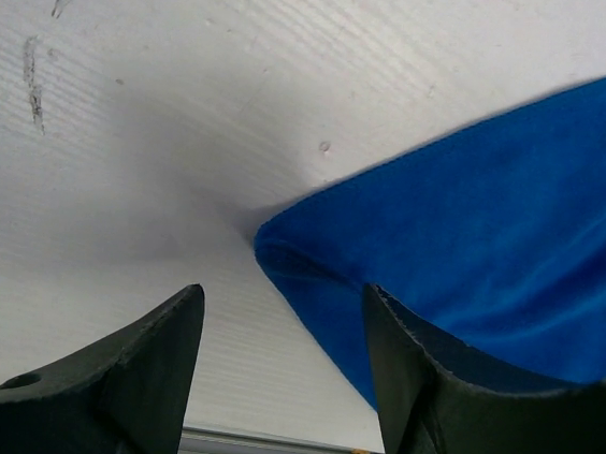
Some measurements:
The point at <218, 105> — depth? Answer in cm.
~14.3 cm

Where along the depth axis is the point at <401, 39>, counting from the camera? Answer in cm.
~15.0 cm

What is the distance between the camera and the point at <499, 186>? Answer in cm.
~18.7 cm

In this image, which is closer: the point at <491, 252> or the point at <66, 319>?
The point at <66, 319>

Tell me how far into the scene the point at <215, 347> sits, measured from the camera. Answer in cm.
~18.8 cm

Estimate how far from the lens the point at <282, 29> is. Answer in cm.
~13.8 cm

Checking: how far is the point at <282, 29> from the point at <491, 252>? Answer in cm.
~14.2 cm

